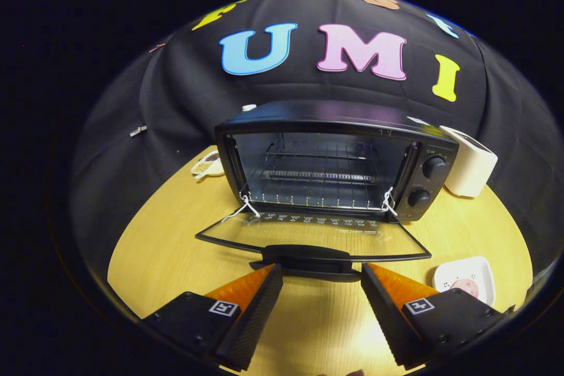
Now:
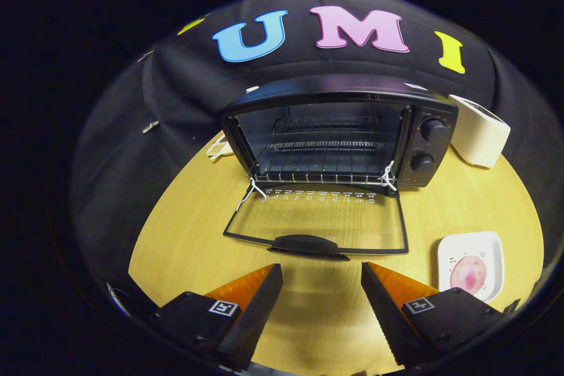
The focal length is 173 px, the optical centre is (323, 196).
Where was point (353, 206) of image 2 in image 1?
[348, 234]
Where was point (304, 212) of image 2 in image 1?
[298, 245]
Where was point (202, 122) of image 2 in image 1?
[190, 135]
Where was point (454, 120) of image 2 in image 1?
[454, 157]
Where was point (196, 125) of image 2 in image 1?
[183, 138]
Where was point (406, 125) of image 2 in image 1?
[410, 162]
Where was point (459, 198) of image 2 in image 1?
[448, 228]
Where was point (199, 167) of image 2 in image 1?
[183, 184]
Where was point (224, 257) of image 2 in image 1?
[209, 287]
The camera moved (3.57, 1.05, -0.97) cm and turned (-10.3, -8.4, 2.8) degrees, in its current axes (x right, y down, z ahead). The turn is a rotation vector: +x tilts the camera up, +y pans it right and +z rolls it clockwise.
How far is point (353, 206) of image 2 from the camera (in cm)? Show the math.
In image 1: (348, 234)
Lens distortion: too large to triangulate
Estimated depth: about 29.3 cm
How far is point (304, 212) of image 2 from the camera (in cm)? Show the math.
In image 1: (298, 245)
Lens distortion: too large to triangulate
Estimated depth: about 29.8 cm
